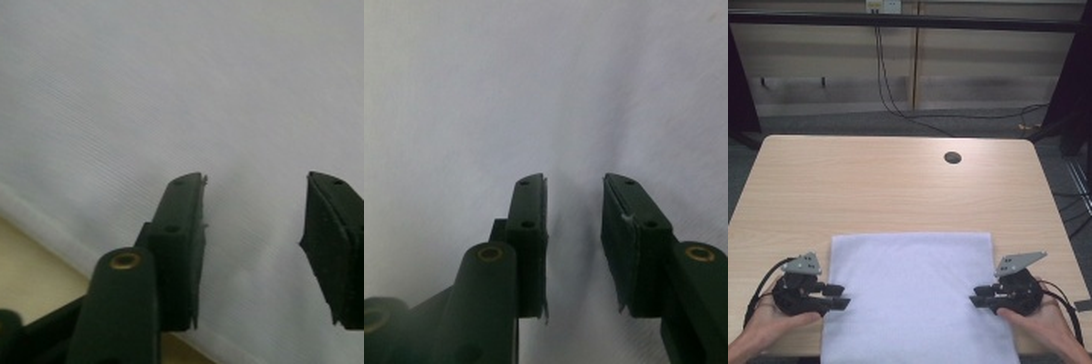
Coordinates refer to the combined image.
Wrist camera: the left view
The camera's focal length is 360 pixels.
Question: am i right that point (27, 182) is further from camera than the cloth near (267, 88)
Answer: No

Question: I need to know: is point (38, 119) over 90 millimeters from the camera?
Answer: Yes

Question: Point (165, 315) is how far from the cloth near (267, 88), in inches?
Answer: 5.5 inches

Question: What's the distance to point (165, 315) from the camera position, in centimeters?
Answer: 7.5 centimeters

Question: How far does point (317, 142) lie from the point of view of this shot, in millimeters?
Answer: 178 millimeters

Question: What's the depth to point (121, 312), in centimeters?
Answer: 5.7 centimeters

